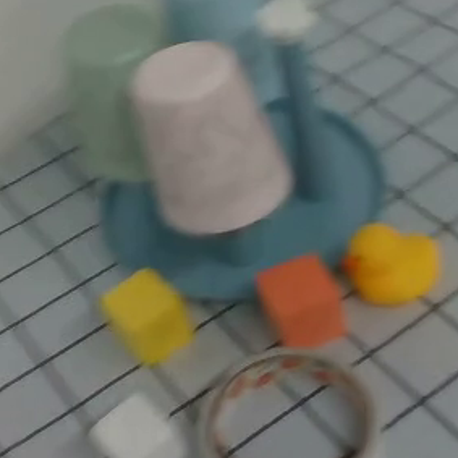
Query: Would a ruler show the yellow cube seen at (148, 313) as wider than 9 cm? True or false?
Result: False.
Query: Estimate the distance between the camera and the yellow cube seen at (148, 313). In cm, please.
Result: About 52.9 cm.
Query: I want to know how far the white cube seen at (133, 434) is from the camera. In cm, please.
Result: About 48.4 cm.
